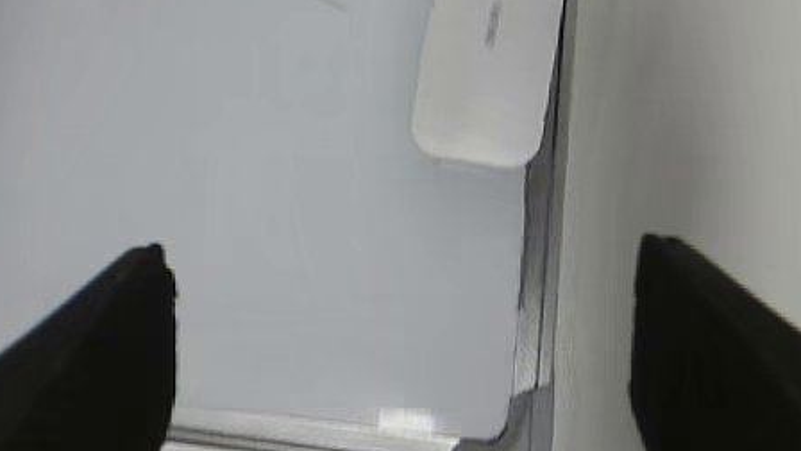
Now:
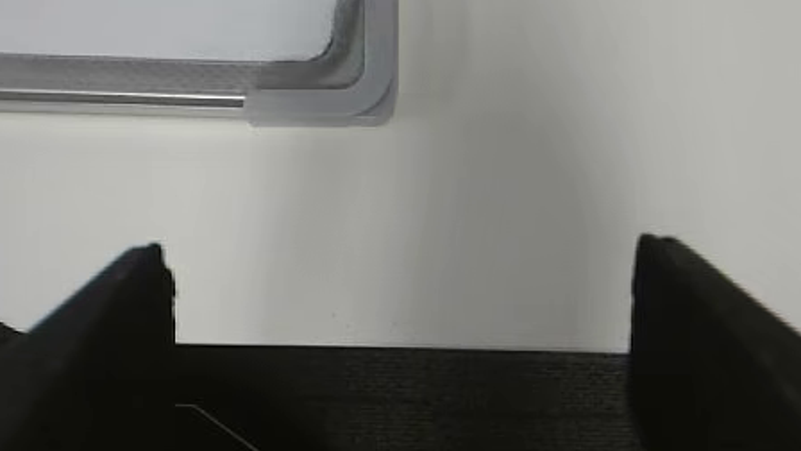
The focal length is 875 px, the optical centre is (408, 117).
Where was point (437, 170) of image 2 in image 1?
out of view
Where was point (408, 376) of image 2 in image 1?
out of view
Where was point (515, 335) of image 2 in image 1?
out of view
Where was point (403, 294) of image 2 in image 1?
out of view
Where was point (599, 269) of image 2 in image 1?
out of view
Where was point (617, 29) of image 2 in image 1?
hidden
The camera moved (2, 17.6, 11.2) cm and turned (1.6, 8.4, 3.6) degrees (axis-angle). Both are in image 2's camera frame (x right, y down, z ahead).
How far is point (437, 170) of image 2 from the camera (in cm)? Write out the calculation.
Match in image 1: out of view, so can't triangulate
Depth by eye ≈ 28.7 cm
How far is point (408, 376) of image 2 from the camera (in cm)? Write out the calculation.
Match in image 1: out of view, so can't triangulate
Depth by eye ≈ 106.4 cm
